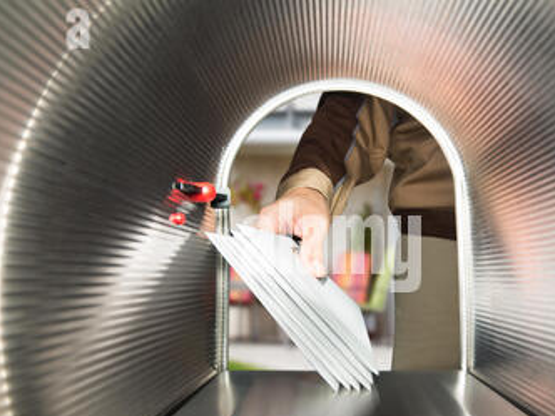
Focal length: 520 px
what is distance of the white envelope at (303, 306) to the camera
Answer in a sentence. -> Its depth is about 421 mm.
